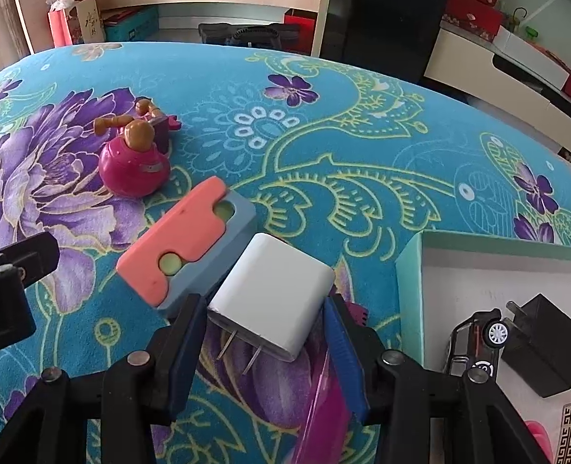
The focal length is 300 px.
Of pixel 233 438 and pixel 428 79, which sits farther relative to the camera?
pixel 428 79

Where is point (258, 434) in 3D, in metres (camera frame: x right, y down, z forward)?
(-0.010, 0.087, 0.107)

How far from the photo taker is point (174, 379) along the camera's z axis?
6.7cm

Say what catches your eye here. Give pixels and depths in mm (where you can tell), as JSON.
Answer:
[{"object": "toy car", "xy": [478, 339], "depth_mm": 108}, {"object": "white plug charger", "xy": [278, 290], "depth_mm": 118}, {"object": "black charger", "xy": [542, 343]}, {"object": "pink-helmeted toy dog", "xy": [136, 163], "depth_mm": 137}, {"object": "coral-and-blue block toy", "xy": [190, 246], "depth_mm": 130}, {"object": "teal-rimmed white box", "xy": [410, 275], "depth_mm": 133}]

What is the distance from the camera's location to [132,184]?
14.2 centimetres

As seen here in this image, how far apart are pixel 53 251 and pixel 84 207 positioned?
0.055m

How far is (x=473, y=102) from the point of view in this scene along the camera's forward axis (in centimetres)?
111.9

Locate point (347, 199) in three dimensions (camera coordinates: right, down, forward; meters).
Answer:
(0.038, -0.019, 0.177)

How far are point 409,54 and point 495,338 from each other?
1.161 metres

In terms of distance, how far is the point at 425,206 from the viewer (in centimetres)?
18.1

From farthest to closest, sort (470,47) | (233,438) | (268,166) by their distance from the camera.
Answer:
(470,47)
(268,166)
(233,438)

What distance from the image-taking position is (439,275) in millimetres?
155

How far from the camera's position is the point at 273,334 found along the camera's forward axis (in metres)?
0.109

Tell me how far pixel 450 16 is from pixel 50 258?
57.36 inches

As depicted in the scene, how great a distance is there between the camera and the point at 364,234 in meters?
0.166

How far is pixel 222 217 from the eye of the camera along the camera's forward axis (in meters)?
0.141

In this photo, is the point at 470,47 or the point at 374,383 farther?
the point at 470,47

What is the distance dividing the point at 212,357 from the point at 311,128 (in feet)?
0.524
